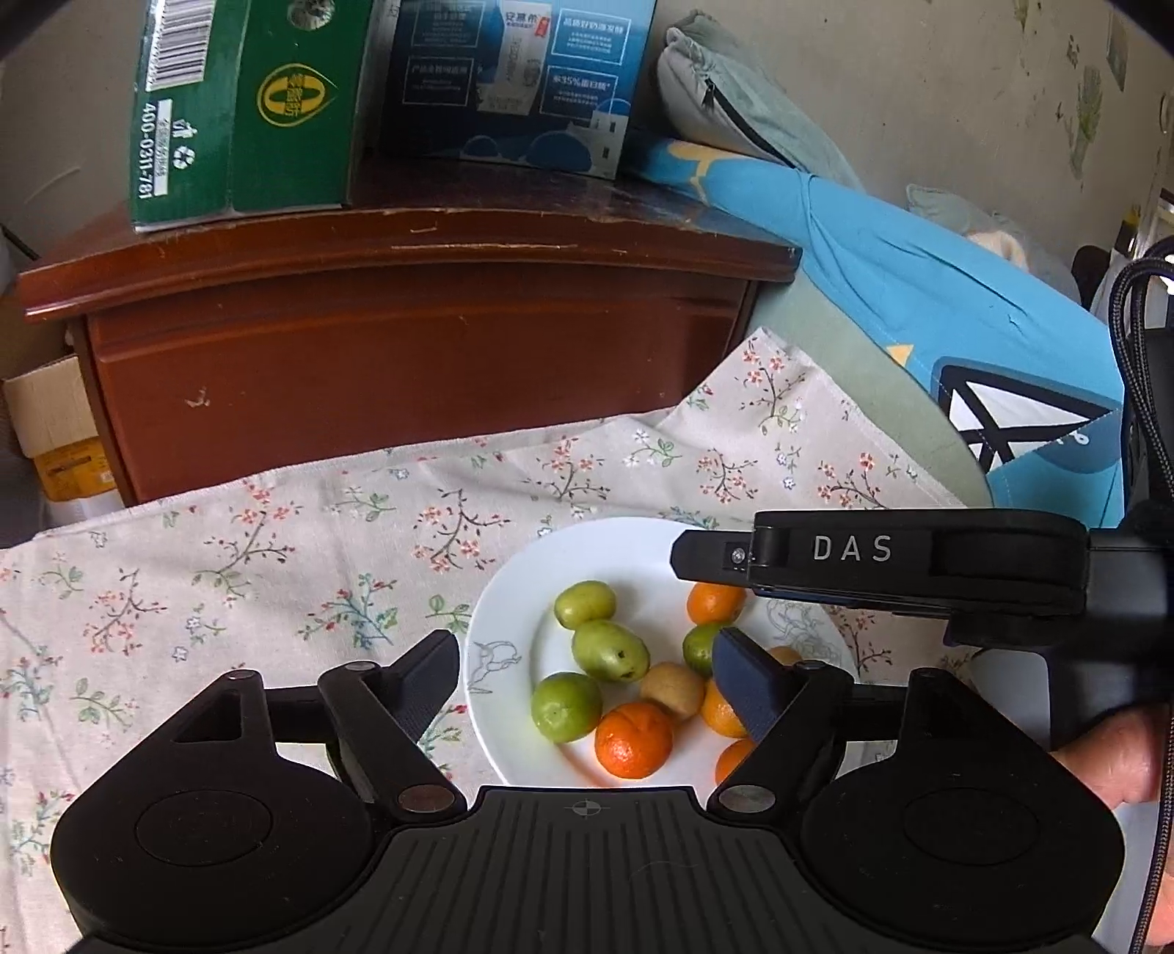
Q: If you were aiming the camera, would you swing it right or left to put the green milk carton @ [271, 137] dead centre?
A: Left.
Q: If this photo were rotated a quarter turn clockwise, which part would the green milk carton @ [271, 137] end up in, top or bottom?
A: Top.
